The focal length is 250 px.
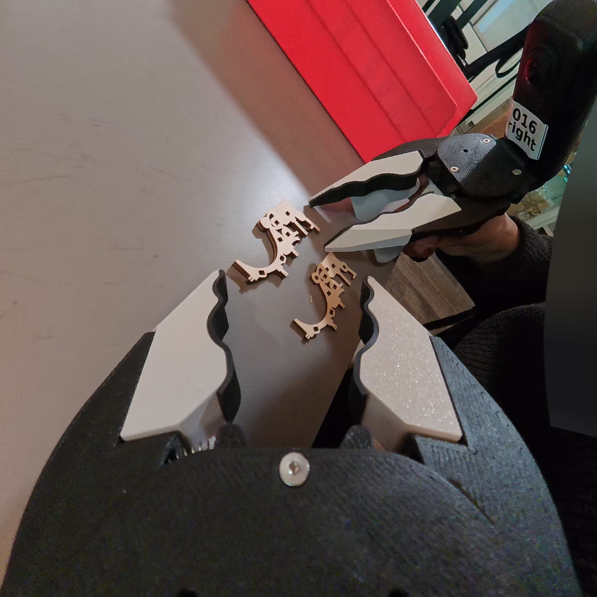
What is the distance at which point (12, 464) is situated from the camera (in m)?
0.086

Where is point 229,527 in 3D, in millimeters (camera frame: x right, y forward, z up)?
(-12, 43, -39)

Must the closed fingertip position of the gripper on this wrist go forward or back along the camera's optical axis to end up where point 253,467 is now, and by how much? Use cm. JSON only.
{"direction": "back", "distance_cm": 10.2}

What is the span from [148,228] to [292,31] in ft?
1.001

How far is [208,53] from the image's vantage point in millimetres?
222

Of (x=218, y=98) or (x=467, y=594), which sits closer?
(x=467, y=594)

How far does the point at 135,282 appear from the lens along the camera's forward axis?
12.8 centimetres

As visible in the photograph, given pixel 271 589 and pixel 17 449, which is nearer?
pixel 271 589

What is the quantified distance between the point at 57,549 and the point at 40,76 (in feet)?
0.697

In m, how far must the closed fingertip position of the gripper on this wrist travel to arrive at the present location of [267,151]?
0.138

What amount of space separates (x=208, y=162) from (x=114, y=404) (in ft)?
0.562

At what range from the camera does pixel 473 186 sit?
18.7 cm

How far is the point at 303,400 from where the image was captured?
0.157 m

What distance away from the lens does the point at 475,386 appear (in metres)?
0.072

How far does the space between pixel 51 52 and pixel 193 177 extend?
0.096m

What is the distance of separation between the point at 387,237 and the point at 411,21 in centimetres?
40.1

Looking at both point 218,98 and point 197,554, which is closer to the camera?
point 197,554

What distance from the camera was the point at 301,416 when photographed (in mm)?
153

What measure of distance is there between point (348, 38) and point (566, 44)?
0.207 m

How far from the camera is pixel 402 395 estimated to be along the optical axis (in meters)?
0.069

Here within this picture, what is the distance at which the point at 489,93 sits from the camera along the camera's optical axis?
3.665m

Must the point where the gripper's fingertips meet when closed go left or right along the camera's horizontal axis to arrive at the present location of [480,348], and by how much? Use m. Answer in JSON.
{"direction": "right", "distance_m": 0.168}

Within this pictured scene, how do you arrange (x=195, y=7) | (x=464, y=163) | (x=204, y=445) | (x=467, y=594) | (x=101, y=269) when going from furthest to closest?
(x=195, y=7) → (x=464, y=163) → (x=101, y=269) → (x=204, y=445) → (x=467, y=594)

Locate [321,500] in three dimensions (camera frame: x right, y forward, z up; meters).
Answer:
(0.004, 0.046, -0.037)

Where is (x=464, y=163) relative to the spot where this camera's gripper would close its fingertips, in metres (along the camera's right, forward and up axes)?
(0.131, 0.045, 0.092)

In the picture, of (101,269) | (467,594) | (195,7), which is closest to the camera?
(467,594)

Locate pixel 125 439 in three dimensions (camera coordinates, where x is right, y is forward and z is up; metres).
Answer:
(-0.041, 0.059, -0.033)
